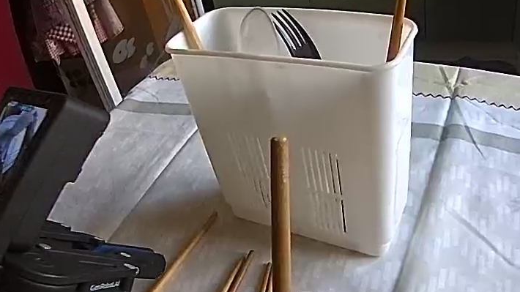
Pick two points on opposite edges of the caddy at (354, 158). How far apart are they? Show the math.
Physical span: about 17.1 cm
Edges: (297, 8), (388, 247)
Span in pixels = sqrt((388 - 297)^2 + (247 - 8)^2) = 256 px
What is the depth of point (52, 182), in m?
0.194
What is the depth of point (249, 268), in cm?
33.2
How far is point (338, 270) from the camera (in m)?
0.317
